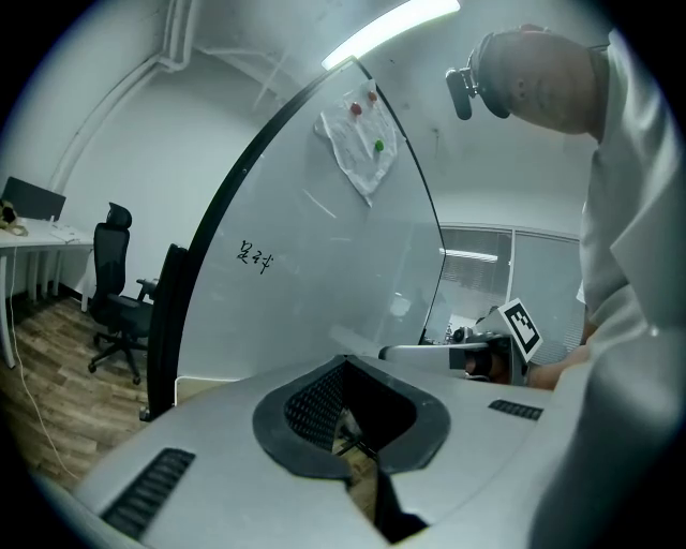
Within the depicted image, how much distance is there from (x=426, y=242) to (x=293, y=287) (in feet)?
2.139

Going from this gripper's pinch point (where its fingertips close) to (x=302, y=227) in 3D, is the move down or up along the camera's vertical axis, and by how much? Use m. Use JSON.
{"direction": "up", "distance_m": 0.129}

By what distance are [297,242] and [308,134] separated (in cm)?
18.0

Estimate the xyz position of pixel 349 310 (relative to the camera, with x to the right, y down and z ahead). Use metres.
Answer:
(0.015, 0.079, 0.365)

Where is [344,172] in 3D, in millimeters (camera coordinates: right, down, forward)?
(2, -197, 276)

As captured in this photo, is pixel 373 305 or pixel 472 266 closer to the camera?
pixel 373 305

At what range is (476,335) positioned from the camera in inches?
6.15

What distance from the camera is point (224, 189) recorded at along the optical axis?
0.153m

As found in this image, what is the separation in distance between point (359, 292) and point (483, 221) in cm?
199.2

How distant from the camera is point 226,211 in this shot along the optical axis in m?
0.161

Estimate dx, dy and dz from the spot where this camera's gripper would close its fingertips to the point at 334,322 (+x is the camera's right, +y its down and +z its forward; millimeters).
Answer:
(-26, 44, 225)

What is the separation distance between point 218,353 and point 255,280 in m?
0.116

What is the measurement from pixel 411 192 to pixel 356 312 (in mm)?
435

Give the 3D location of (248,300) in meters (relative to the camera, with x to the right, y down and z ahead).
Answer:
(-0.130, 0.034, 0.201)

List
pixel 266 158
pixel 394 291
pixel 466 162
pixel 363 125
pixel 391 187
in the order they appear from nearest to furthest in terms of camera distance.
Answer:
1. pixel 266 158
2. pixel 363 125
3. pixel 391 187
4. pixel 394 291
5. pixel 466 162

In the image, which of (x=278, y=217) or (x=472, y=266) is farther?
(x=472, y=266)

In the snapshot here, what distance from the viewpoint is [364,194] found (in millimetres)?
326

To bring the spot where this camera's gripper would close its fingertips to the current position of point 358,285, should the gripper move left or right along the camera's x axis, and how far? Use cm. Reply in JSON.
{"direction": "right", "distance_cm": 2.7}

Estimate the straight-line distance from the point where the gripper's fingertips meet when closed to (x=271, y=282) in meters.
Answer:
0.164

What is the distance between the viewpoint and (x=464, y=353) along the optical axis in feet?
0.408

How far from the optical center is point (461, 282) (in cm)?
148.9

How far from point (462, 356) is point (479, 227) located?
2.045 meters

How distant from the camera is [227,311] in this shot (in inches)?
7.20

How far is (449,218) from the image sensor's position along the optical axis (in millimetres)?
1732

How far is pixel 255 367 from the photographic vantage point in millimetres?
220

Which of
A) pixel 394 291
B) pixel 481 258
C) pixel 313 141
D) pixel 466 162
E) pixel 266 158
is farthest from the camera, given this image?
pixel 466 162

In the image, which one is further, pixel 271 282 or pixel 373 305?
pixel 373 305
